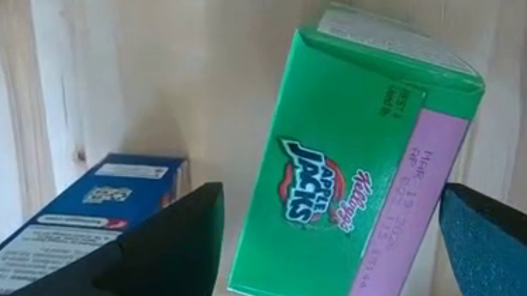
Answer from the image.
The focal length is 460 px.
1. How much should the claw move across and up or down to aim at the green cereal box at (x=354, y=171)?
right: 0.1 inches, then up: 0.3 inches
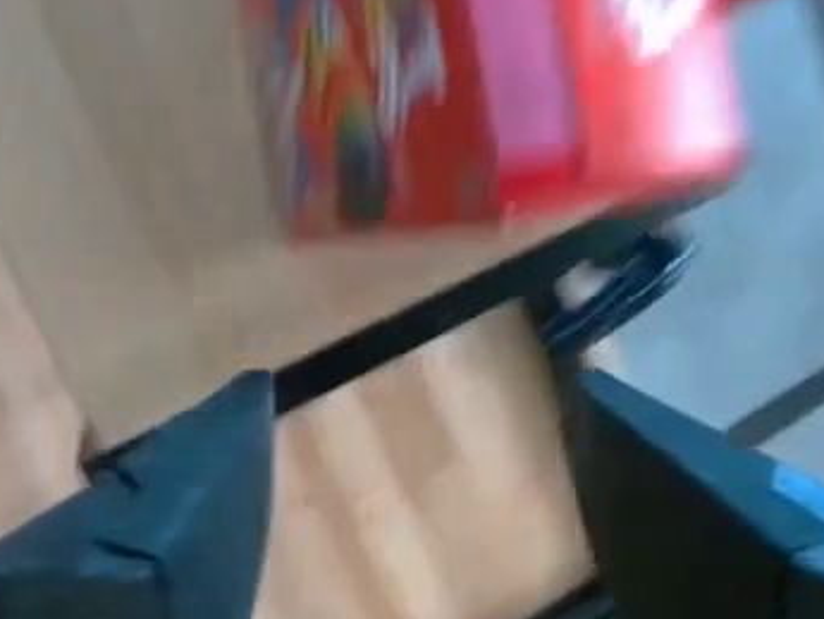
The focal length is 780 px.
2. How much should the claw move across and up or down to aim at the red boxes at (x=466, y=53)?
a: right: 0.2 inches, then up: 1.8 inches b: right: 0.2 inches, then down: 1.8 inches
a
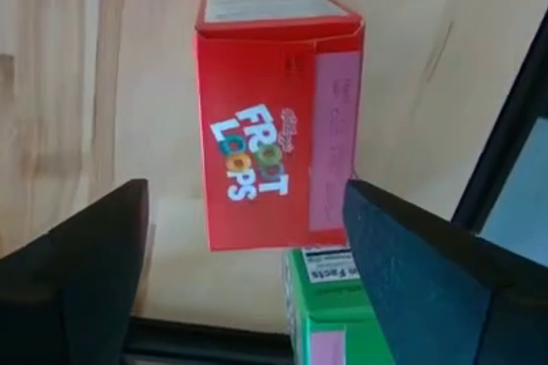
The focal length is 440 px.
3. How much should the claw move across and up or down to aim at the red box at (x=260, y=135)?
right: 0.1 inches, then up: 0.5 inches
